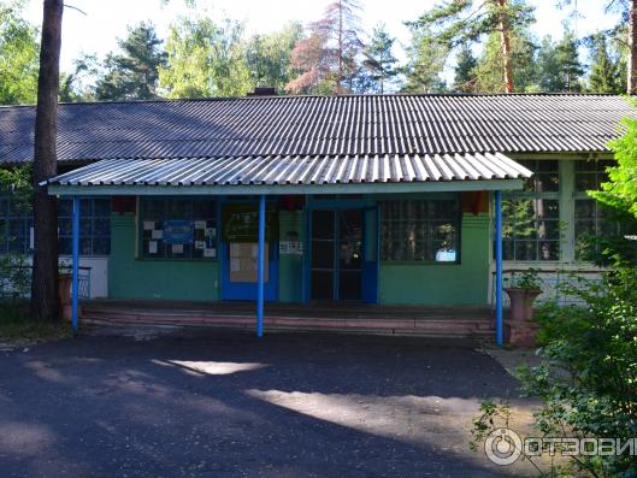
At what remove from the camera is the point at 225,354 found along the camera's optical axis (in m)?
8.42

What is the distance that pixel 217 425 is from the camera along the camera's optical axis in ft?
17.4

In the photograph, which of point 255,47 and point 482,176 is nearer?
point 482,176

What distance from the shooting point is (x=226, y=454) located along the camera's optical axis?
4613 mm

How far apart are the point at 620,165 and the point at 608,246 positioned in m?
1.37

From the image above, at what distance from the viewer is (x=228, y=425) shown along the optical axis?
17.4ft

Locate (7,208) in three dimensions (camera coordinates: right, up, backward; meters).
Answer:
(-6.98, 0.68, -13.68)

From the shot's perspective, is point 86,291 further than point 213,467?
Yes

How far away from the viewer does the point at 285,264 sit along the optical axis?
1239cm

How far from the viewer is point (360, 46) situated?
1357 inches

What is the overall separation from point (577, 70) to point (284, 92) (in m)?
18.0

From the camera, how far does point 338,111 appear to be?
50.5ft

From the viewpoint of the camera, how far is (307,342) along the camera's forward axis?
9241mm

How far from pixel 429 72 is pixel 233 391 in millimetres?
31080

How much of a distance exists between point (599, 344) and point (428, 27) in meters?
25.0

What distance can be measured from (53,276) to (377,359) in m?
5.81

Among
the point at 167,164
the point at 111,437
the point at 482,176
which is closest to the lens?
the point at 111,437

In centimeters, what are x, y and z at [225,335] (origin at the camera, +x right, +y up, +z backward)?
(-148, -154, -983)

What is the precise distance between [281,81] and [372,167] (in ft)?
107

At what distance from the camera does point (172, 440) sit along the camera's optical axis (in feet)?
16.1

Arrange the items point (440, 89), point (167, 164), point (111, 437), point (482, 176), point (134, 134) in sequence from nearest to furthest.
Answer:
point (111, 437)
point (482, 176)
point (167, 164)
point (134, 134)
point (440, 89)

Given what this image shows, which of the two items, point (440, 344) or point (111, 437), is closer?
point (111, 437)

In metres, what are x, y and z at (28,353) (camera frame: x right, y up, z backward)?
(-4.00, -1.58, -8.40)
